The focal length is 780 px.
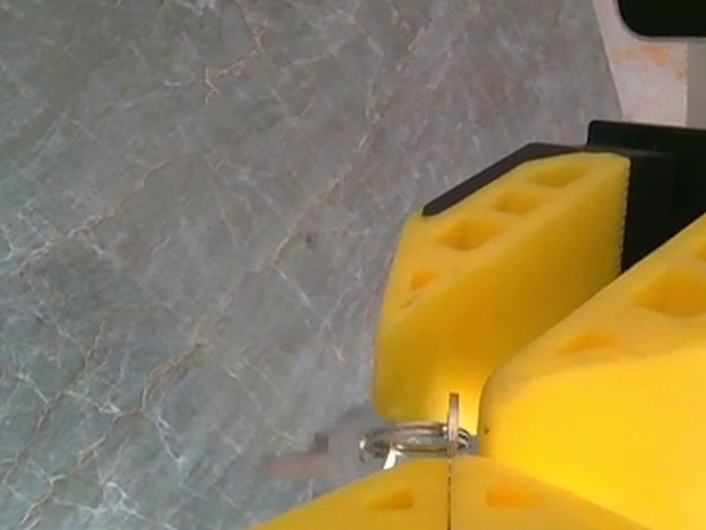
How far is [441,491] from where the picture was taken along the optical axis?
0.269ft

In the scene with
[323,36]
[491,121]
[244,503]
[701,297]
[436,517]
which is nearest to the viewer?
[436,517]

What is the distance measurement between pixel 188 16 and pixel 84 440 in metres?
0.15

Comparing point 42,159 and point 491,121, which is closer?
point 42,159

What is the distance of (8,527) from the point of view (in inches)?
9.06

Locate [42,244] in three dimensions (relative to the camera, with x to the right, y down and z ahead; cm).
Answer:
(-9.1, -0.7, 24.0)

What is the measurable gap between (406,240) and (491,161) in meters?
0.31

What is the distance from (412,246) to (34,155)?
15.5 cm

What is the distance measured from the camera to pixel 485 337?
121mm

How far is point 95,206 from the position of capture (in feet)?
0.83

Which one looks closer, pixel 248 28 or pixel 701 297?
pixel 701 297

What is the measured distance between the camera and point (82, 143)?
0.822ft

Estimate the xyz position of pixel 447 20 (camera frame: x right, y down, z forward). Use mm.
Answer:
(51, -132, 408)

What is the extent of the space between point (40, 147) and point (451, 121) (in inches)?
8.77

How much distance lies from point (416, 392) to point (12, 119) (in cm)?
17.3

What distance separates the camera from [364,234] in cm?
34.7

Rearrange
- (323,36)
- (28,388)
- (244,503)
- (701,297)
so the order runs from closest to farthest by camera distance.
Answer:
(701,297) → (28,388) → (244,503) → (323,36)

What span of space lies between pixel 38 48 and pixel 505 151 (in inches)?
10.75

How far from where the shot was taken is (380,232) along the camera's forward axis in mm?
355

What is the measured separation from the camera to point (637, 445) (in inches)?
3.52

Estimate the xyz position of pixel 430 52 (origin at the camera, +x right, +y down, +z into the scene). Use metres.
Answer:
(0.040, -0.110, 0.393)

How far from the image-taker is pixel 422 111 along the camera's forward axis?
0.39m

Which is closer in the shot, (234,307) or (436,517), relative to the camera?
(436,517)
